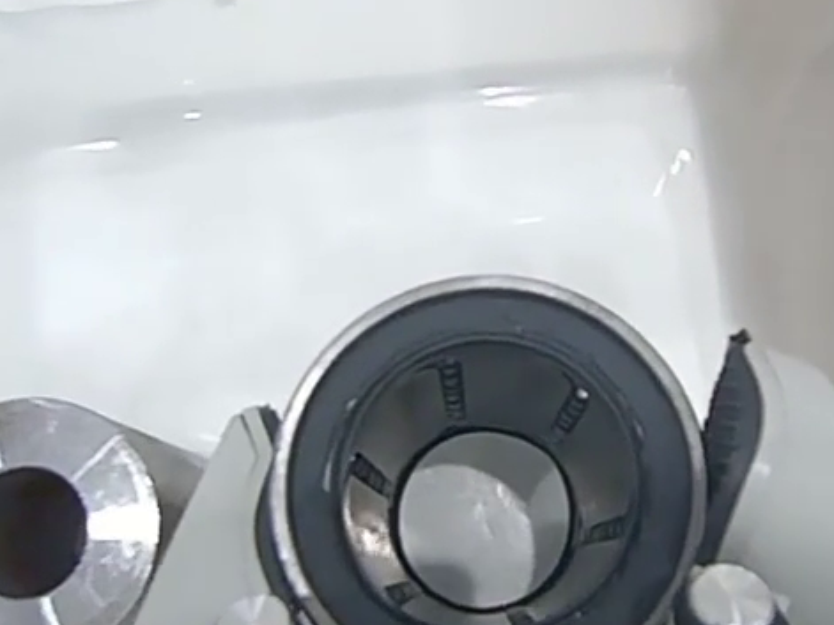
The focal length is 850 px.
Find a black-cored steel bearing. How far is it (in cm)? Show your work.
Position in the image: (360, 395)
Endpoints: (270, 495), (703, 495)
Size in pixels = 703 − 270 = 433 px
True size ≈ 5.2 cm
Distance = focal length × true size / size in pixels = 850 × 5.2 / 433 = 10.2 cm
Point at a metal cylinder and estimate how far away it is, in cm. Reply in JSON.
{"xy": [38, 519], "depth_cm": 11.9}
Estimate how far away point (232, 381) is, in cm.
17.1
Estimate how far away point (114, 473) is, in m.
0.12
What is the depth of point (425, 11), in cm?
15.8
